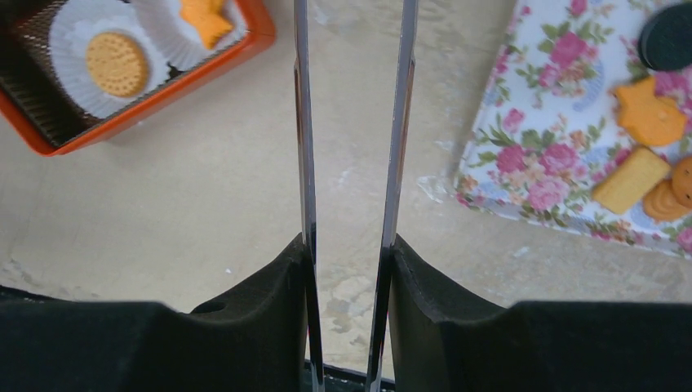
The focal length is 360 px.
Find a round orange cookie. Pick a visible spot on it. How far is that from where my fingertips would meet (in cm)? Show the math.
Where the fingertips would meet: pixel (348, 238), depth: about 15.0 cm
Round orange cookie: pixel (116, 60), depth: about 27.7 cm
Ahead = object depth - fingertip depth = 27.7 - 15.0 = 12.7 cm
Right of the fingertips: about -18.5 cm
Down from the fingertips: about -12.6 cm
Straight-line distance = sqrt(ahead^2 + right^2 + down^2) = sqrt(12.7^2 + (-18.5)^2 + (-12.6)^2) = 25.7 cm
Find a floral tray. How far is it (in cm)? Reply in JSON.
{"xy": [548, 146], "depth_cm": 29.9}
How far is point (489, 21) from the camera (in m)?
0.27
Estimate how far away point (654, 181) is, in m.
0.30
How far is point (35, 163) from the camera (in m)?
0.33
